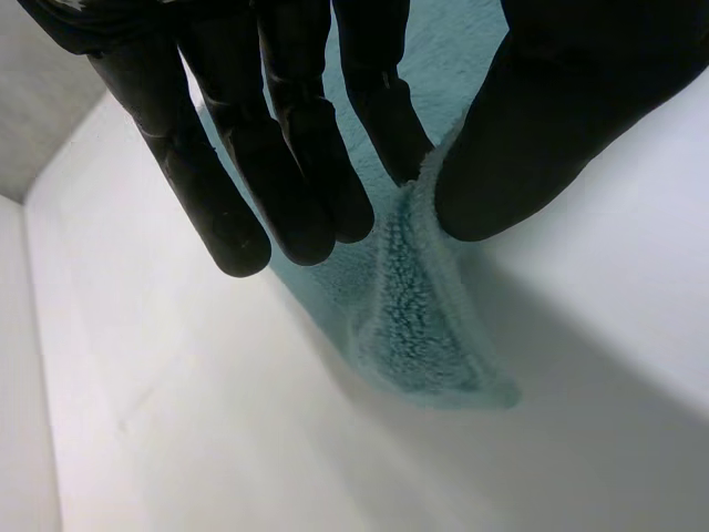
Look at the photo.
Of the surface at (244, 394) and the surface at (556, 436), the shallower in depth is the surface at (556, 436).
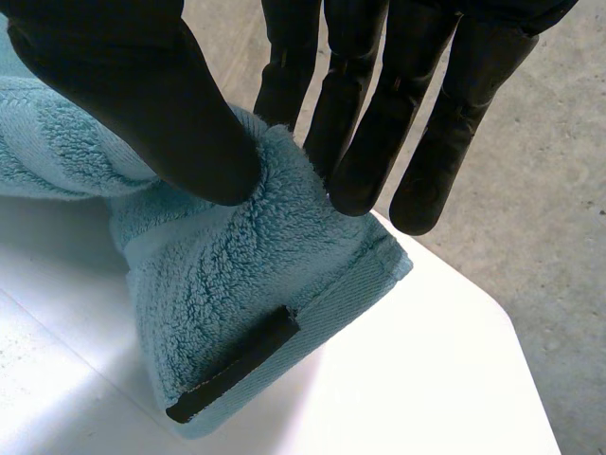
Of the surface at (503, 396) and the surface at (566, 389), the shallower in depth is the surface at (503, 396).
